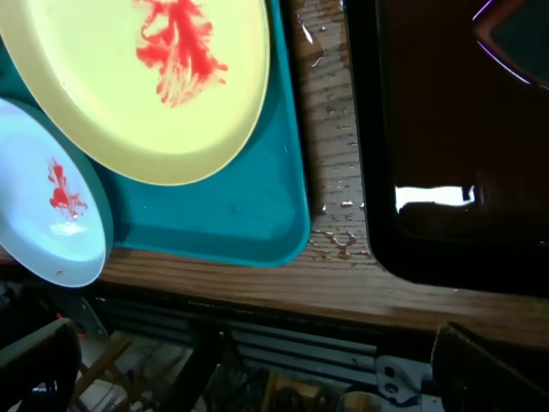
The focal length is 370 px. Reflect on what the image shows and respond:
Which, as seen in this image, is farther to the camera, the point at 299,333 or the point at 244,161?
the point at 299,333

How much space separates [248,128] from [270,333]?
7.35 inches

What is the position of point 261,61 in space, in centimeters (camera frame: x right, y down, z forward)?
(-0.7, -7.6, 19.3)

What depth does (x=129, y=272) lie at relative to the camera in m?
0.37

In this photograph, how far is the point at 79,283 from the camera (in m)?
0.35

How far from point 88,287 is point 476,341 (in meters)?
0.41

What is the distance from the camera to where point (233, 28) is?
19.0 cm

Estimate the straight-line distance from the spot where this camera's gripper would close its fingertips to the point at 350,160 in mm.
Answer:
141

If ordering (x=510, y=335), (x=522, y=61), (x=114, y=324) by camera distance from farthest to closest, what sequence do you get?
(x=114, y=324) > (x=510, y=335) > (x=522, y=61)

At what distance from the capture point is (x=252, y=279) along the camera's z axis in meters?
0.30

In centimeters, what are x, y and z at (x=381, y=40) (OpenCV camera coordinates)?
(4.8, -7.5, 17.0)

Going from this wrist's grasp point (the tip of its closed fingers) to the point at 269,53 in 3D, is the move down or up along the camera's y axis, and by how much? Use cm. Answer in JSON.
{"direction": "up", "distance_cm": 10.8}

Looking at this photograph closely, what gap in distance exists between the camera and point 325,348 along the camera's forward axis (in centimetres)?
29.6

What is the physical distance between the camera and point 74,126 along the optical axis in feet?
0.84

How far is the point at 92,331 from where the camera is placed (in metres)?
0.43

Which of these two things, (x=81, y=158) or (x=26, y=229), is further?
(x=26, y=229)

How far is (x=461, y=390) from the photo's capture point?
0.279 ft

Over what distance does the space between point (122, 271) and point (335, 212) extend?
9.75 inches

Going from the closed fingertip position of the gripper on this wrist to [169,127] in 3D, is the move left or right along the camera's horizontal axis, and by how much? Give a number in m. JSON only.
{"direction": "left", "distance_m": 0.064}

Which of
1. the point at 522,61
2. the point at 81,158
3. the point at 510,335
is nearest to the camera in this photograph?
the point at 522,61

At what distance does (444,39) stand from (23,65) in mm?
254

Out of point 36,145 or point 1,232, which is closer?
point 36,145

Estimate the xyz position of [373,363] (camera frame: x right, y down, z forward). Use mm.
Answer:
(71, 114, 273)

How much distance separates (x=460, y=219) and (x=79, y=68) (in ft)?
0.83

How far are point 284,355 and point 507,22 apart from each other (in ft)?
0.93

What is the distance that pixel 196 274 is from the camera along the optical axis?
32.7cm

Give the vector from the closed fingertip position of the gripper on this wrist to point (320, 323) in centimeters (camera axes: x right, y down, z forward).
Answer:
(4.1, 5.8, 19.9)
